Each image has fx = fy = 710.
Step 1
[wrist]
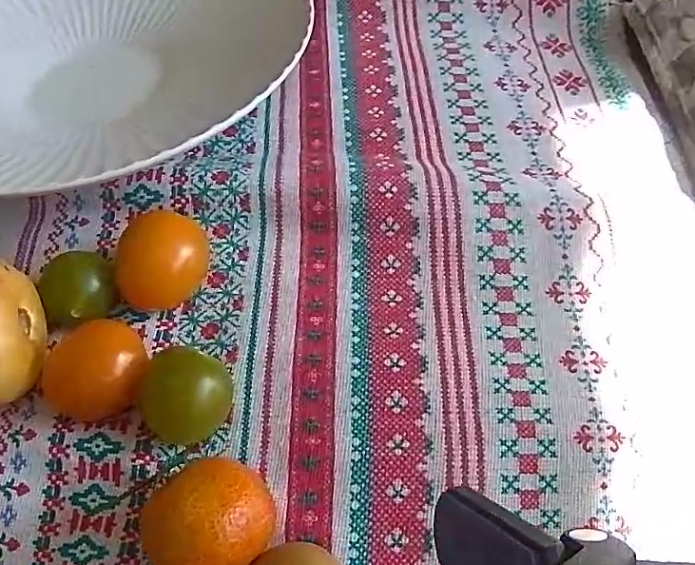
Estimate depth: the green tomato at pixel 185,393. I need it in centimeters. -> 20.5 cm
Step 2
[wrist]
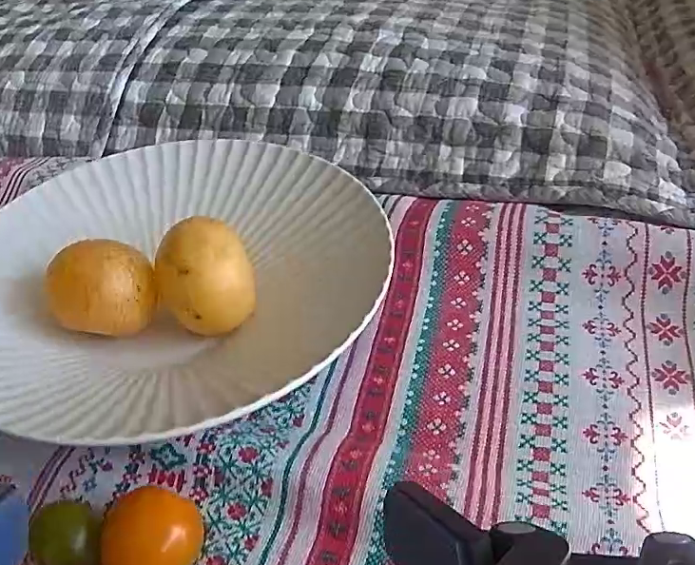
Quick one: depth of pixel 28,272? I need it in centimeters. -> 32.3 cm
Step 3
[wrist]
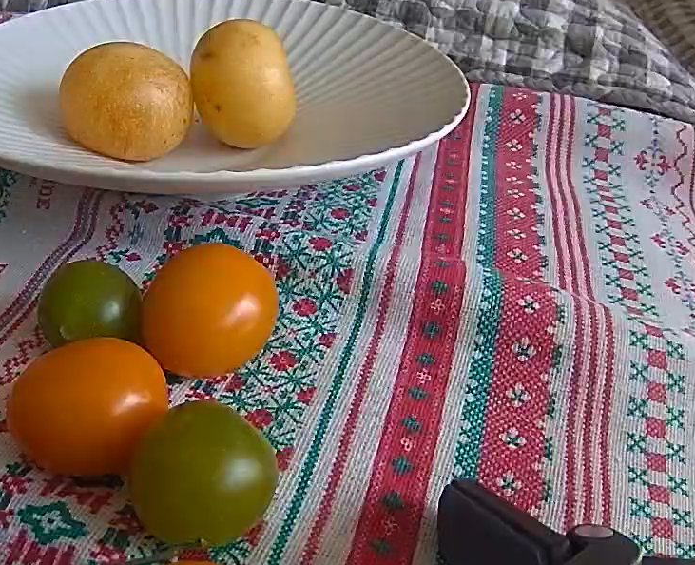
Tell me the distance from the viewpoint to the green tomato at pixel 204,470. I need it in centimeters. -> 12.9 cm
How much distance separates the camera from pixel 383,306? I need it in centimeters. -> 20.2 cm
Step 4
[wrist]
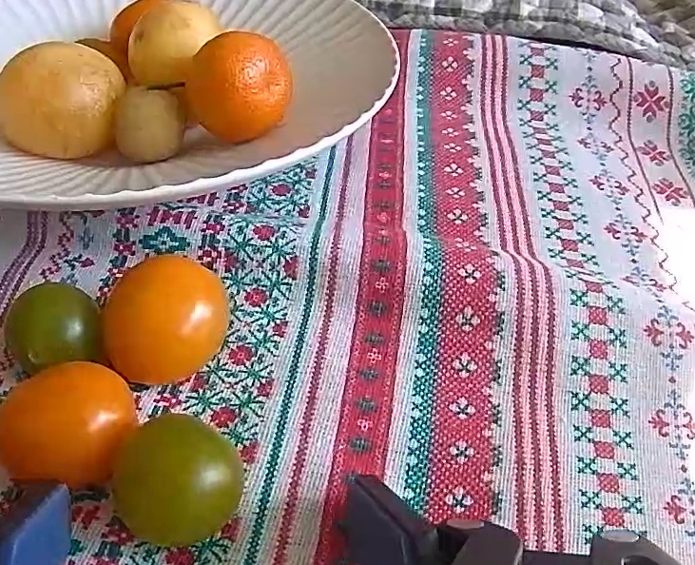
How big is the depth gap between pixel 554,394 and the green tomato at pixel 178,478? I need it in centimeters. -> 5.4 cm
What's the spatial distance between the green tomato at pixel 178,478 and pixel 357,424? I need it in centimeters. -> 5.5 cm
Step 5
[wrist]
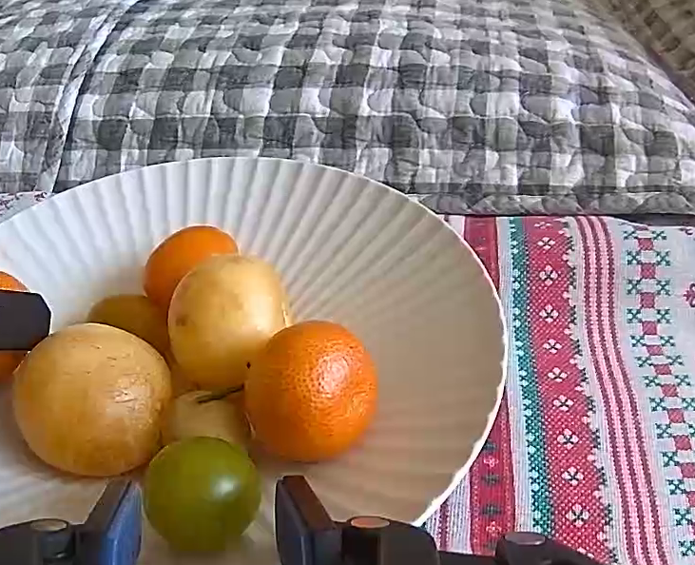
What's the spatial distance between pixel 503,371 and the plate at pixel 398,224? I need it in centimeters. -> 8.5 cm
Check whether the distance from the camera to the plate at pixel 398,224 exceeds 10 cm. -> Yes
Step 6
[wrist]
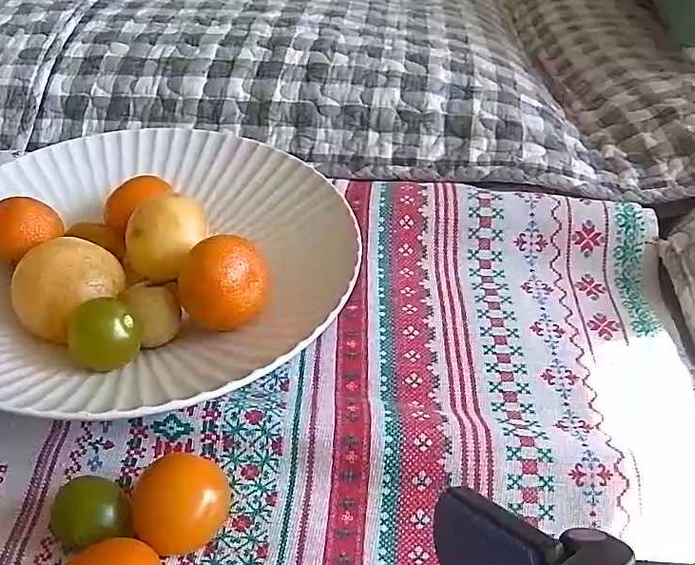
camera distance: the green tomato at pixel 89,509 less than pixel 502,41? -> Yes
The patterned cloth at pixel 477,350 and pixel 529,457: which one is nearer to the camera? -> Pixel 529,457
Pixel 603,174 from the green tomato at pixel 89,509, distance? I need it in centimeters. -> 32.5 cm
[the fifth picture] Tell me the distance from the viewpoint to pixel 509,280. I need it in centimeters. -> 26.7 cm
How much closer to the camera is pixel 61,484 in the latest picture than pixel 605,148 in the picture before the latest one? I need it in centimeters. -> 5.9 cm
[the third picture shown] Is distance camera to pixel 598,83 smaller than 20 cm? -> No
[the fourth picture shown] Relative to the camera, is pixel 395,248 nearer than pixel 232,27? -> Yes
